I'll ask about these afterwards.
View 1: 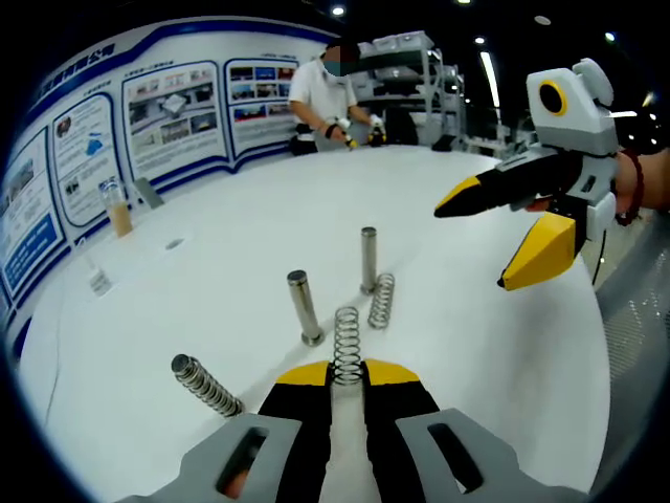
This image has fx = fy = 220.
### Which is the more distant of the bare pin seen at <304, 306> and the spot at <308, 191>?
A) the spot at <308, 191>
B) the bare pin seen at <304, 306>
A) the spot at <308, 191>

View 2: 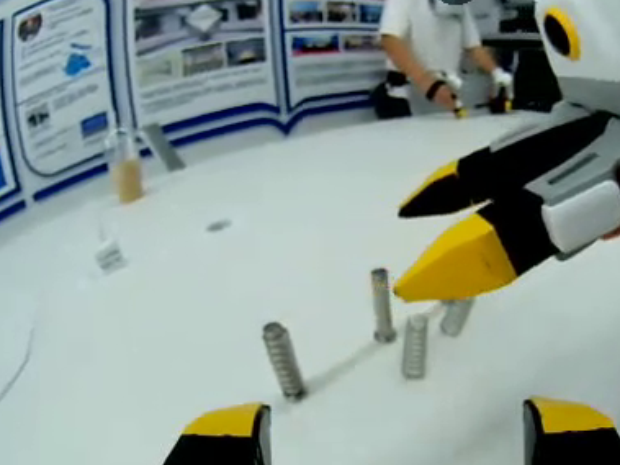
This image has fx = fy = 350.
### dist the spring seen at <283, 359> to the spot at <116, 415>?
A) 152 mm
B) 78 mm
A) 152 mm

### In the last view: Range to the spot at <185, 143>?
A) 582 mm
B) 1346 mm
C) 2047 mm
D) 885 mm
C) 2047 mm

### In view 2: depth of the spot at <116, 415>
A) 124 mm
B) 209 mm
B) 209 mm

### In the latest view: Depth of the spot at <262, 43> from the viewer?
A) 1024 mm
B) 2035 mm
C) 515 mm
B) 2035 mm

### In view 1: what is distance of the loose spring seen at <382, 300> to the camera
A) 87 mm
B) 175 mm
B) 175 mm

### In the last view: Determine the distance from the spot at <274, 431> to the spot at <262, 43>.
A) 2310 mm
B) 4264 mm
A) 2310 mm

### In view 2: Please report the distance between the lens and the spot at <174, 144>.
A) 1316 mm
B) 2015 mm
B) 2015 mm

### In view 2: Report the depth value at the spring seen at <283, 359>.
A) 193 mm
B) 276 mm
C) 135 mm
A) 193 mm

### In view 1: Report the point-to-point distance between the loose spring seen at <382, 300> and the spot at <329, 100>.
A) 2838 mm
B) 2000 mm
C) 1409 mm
C) 1409 mm

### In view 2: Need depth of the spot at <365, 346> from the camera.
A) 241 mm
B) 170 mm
A) 241 mm

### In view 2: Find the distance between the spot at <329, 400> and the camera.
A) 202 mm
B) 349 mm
A) 202 mm

